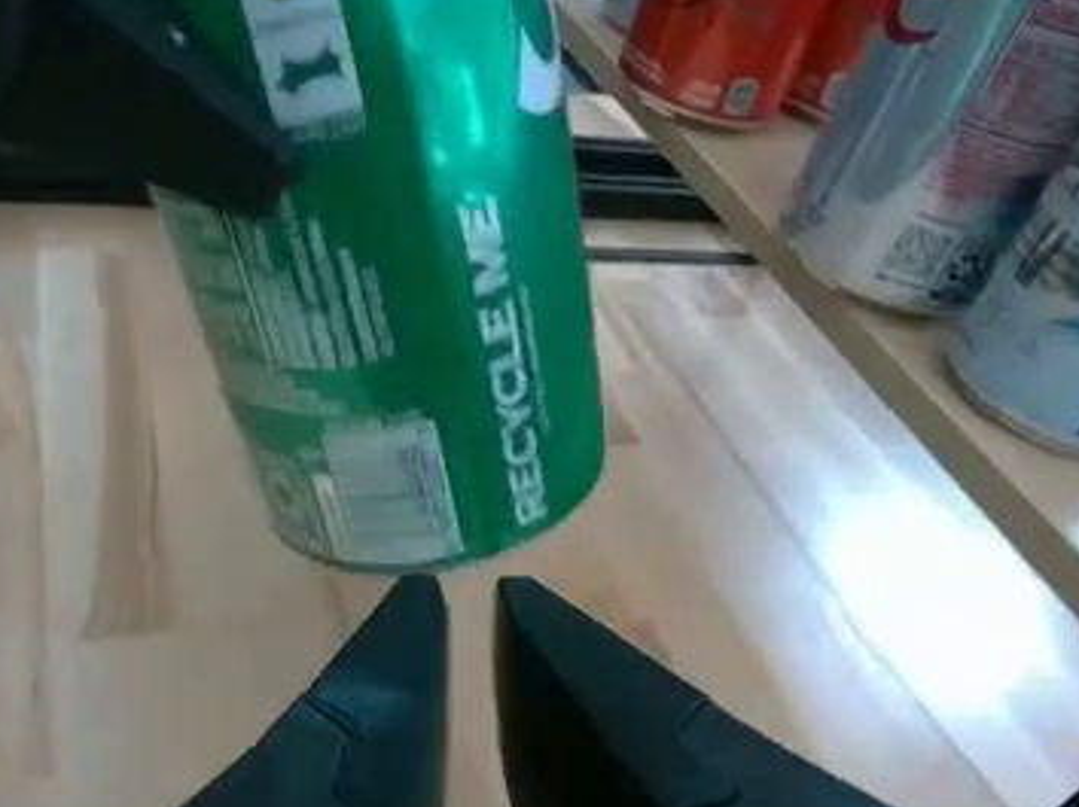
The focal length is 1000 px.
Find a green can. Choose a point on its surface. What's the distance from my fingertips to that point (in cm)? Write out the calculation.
Where the fingertips would meet: at (492, 625), depth: about 10.9 cm
Green can: at (391, 299), depth: about 13.7 cm
Ahead = object depth - fingertip depth = 13.7 - 10.9 = 2.8 cm
Right of the fingertips: about -1.1 cm
Down from the fingertips: about -4.0 cm
Total distance = sqrt(ahead^2 + right^2 + down^2) = sqrt(2.8^2 + (-1.1)^2 + (-4.0)^2) = 5.0 cm
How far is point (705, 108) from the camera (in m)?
0.360
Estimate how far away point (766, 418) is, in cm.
49.4
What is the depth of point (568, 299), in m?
0.153
